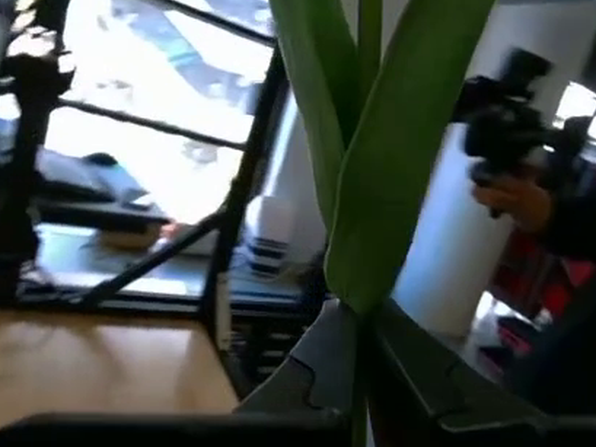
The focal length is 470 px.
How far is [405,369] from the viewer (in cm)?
6.9

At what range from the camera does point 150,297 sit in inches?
36.02

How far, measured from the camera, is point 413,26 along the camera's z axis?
9.1 centimetres

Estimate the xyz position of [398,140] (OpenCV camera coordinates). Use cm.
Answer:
(2.0, -1.7, 9.4)

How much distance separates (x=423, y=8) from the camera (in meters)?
0.091

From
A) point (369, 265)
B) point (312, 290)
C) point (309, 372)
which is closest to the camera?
point (309, 372)

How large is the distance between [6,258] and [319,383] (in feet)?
2.872

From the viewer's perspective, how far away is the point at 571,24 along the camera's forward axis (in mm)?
3246

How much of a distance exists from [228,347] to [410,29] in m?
0.835

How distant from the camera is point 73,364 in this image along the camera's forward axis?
693mm

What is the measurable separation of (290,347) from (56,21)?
0.783m

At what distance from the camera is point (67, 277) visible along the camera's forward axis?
33.86 inches

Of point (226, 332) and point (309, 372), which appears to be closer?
point (309, 372)

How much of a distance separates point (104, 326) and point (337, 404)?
829 millimetres

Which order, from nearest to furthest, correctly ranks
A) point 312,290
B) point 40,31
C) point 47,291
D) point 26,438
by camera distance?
point 26,438
point 40,31
point 47,291
point 312,290

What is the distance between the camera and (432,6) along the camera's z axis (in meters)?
0.090

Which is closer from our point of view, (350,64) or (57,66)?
(350,64)

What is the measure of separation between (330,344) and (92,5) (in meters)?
0.791

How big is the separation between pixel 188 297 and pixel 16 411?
1.317 ft

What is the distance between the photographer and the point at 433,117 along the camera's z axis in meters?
0.093

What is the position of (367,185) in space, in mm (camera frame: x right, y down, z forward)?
(14, -8, 96)

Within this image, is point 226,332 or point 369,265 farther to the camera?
point 226,332

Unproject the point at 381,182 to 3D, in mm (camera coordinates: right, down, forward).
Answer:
(17, -8, 96)
